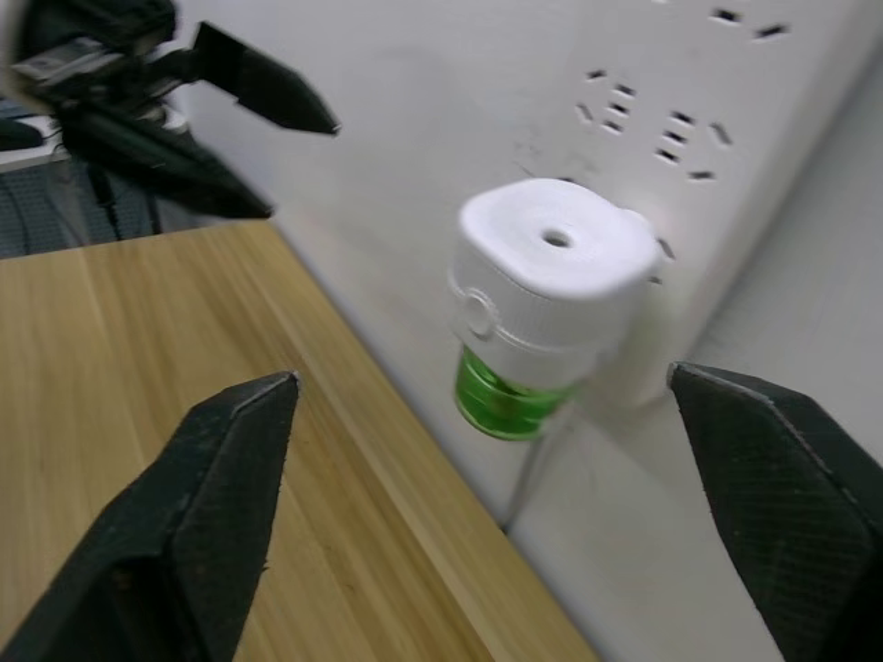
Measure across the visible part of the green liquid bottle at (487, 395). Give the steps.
Real size ≈ 3.3 cm
Endpoints: (455, 381), (544, 419)
Apparent size = √((544 - 455)² + (419 - 381)²) = 97 px
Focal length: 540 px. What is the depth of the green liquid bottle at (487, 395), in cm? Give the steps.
Depth = focal length · real size / apparent size = 540 · 3.3 / 97 = 18.4 cm
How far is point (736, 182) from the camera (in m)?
0.142
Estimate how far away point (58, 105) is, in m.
0.186
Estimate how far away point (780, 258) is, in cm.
16.3
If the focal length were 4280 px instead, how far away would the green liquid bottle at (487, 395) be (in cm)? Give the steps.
Depth = focal length · real size / apparent size = 4280 · 3.3 / 97 = 145.6 cm
